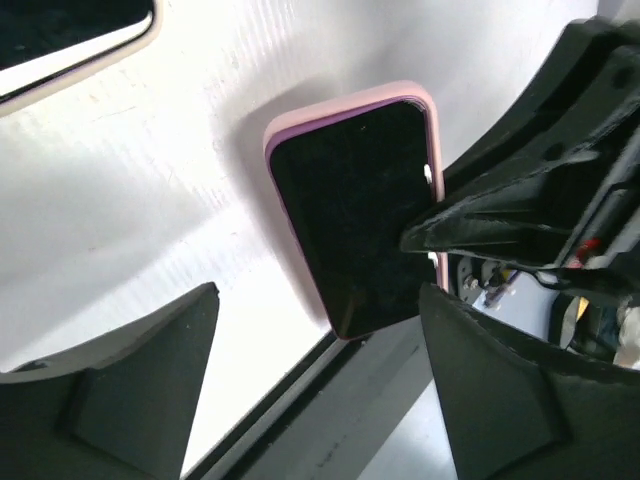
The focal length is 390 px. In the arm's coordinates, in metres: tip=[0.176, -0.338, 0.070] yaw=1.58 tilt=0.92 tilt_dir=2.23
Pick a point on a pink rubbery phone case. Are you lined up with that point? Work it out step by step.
Pink rubbery phone case: at (292, 124)
Where the gripper would land if lowered vertically: (230, 250)
Offset right in the image ≈ 0.018 m
Offset up in the image ≈ 0.059 m
Image right, in the arm's axes = (cos(yaw), sin(yaw)) = (cos(1.58), sin(1.58)) = (-0.009, 1.000)
Image up, in the arm's axes = (-sin(yaw), cos(yaw)) = (-1.000, -0.009)
Move = offset right × image right + offset up × image up = 0.018 × (-0.009, 1.000) + 0.059 × (-1.000, -0.009) = (-0.059, 0.017) m
Goal = tip + move = (0.176, -0.338) + (-0.059, 0.017) = (0.117, -0.321) m
Length of the move = √((-0.059)² + 0.017²) = 0.061 m
Lined up (within 0.02 m)? 0.061 ≥ 0.02, so no
